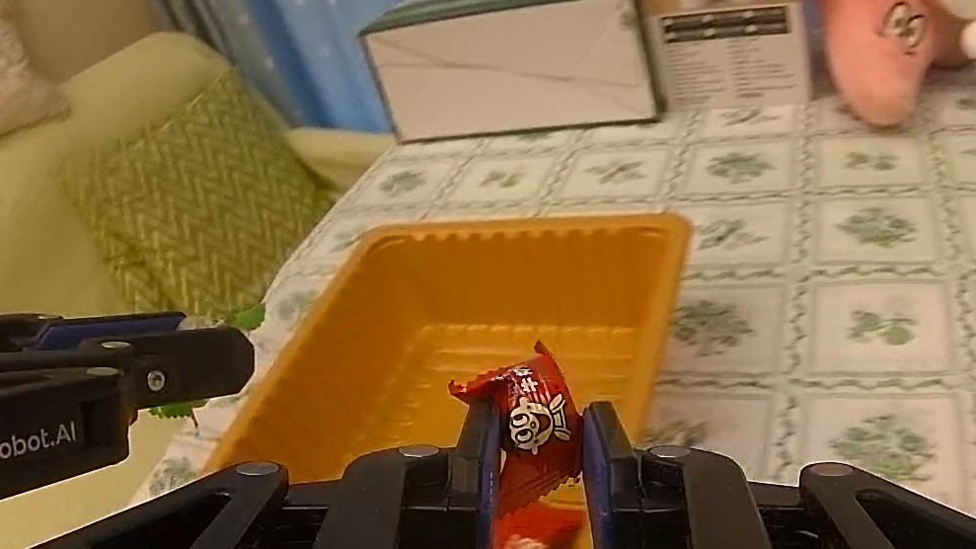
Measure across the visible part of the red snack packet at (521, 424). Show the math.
True span ≈ 2.6 cm
Edges: (498, 371), (550, 490)
Apparent span = √((550 − 498)² + (490 − 371)²) = 130 px
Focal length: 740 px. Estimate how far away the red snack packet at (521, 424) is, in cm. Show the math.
Distance from the camera = focal length × true span / apparent span = 740 × 2.6 / 130 = 14.8 cm
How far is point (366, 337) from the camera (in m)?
0.453
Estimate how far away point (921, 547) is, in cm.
7.2
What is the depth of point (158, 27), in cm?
153.4
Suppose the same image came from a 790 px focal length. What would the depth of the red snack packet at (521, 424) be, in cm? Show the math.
Distance from the camera = focal length × true span / apparent span = 790 × 2.6 / 130 = 15.8 cm
